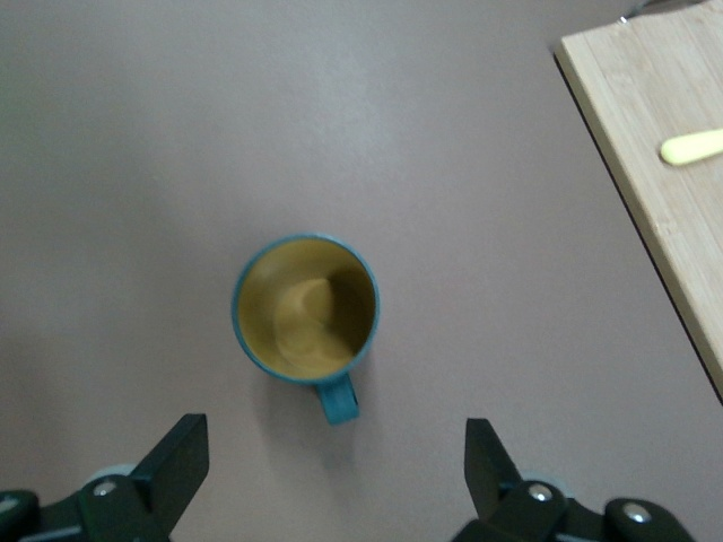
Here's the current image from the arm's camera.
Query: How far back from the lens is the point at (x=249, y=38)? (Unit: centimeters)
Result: Depth: 38.9cm.
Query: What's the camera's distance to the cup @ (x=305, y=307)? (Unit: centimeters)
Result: 33.0cm, roughly.
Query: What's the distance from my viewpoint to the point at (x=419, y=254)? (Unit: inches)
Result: It's 13.6in away.
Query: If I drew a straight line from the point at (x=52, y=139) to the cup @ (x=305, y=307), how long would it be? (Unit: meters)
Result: Roughly 0.259m.
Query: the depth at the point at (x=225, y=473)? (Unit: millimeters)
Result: It's about 306mm away.
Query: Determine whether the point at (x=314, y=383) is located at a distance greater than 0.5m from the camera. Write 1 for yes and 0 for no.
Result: 0
